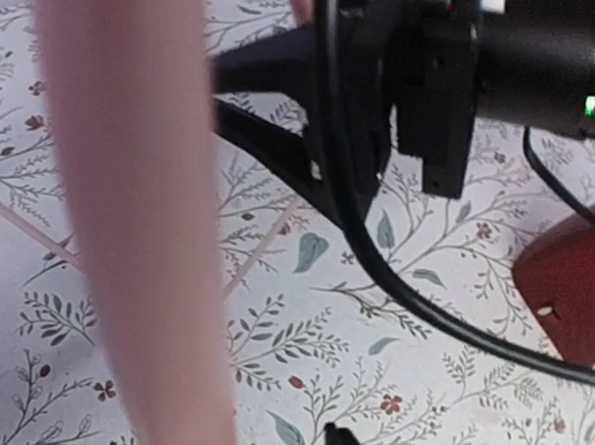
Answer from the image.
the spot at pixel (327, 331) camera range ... 11.2 in
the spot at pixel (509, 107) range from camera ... 5.0 in
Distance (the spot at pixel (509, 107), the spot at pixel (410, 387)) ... 8.1 in
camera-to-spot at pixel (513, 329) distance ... 12.4 in
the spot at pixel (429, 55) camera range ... 4.1 in
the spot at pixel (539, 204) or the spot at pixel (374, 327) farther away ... The spot at pixel (539, 204)
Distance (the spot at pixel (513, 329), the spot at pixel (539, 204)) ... 5.2 in
